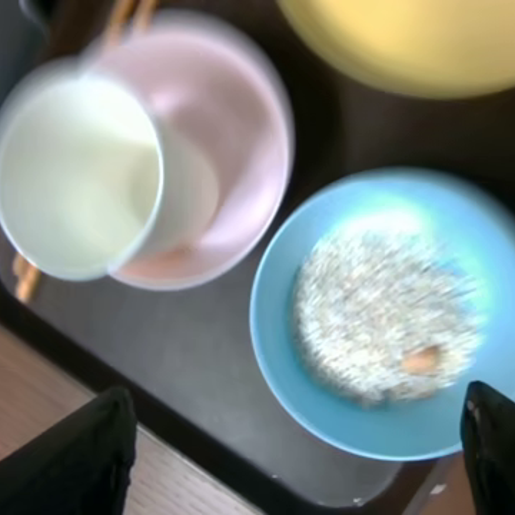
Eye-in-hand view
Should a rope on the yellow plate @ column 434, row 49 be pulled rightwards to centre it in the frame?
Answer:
No
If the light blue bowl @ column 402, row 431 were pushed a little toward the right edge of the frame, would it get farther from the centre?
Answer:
Yes
